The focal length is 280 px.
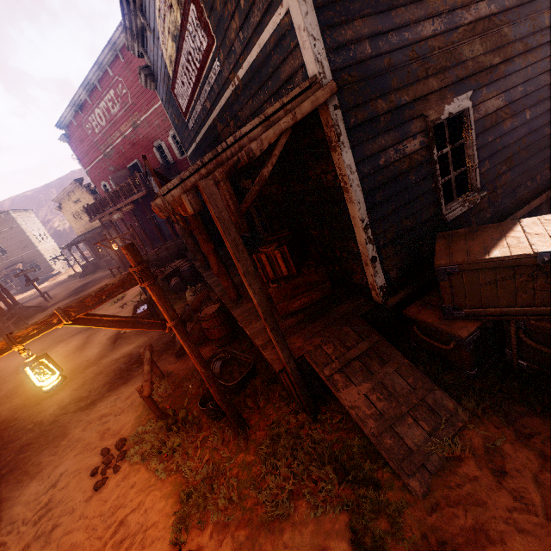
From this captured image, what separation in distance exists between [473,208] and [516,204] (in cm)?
127

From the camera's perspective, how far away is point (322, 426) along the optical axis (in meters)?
4.01

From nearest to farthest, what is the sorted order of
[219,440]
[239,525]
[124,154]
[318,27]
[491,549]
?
[491,549] → [318,27] → [239,525] → [219,440] → [124,154]

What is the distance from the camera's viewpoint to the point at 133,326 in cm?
351

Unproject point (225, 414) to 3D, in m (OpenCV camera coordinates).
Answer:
(-0.89, 2.47, 4.89)

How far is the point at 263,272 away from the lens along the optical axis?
17.0 ft

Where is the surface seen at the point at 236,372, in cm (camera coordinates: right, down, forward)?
(-81, 201, 571)

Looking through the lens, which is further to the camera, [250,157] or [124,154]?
[124,154]

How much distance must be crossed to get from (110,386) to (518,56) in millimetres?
11060

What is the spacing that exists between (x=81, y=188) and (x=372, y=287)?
31762mm

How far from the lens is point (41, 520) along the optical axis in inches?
175

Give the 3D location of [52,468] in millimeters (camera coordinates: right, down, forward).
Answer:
(-4392, 3815, 5438)

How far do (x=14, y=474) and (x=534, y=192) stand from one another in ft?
39.5

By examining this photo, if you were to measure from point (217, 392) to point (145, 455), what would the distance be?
83.0 inches

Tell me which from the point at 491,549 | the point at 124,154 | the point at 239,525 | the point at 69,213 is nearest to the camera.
the point at 491,549

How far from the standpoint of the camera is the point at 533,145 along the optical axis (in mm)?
5121

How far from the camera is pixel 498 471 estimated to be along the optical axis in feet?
8.59

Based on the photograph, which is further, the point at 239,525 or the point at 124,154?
the point at 124,154

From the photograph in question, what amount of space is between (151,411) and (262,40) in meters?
6.89

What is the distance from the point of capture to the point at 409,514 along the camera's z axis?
2662mm

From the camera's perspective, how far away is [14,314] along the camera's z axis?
2061cm

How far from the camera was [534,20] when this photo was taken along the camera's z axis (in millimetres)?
4418

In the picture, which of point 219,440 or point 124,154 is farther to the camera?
point 124,154
